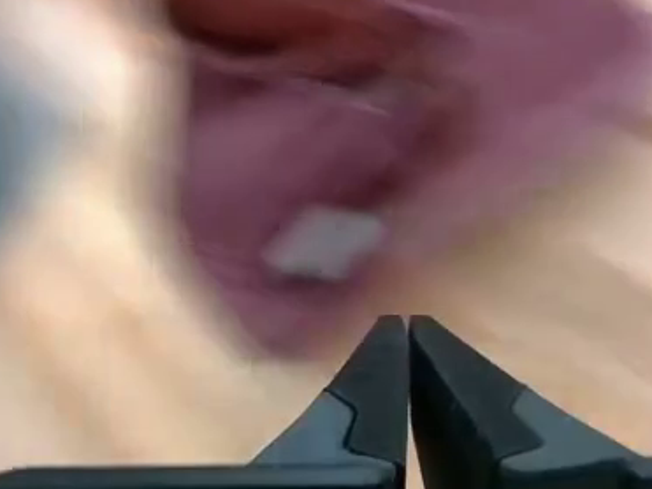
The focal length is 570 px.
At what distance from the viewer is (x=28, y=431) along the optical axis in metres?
0.303

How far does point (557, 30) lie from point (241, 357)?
193 mm

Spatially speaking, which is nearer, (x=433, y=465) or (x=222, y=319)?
(x=433, y=465)

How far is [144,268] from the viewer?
30.0 cm

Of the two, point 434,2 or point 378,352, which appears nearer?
point 378,352

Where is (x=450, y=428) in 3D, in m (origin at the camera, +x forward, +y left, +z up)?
(0.075, -0.017, -0.024)

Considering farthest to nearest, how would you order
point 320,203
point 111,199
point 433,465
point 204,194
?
point 111,199
point 204,194
point 320,203
point 433,465

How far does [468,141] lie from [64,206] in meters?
0.241

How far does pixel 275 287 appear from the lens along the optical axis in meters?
0.257

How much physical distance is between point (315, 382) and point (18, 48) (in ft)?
1.155

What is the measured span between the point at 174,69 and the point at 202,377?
0.177m

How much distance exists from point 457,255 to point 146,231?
6.66 inches

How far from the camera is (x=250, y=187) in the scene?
27.9cm

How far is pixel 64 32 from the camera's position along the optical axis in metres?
0.404

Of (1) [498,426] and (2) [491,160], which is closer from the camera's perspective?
(1) [498,426]

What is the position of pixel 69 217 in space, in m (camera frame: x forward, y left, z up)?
(0.340, 0.148, 0.016)

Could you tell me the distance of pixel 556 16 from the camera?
0.759 ft

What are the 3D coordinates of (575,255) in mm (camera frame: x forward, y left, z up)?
(201, -90, -4)

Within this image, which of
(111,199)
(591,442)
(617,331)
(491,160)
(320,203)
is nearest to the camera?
(591,442)

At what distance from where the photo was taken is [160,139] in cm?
32.2

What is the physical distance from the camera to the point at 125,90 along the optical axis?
353 mm

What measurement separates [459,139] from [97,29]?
0.274m

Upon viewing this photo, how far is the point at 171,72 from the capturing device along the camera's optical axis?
333mm
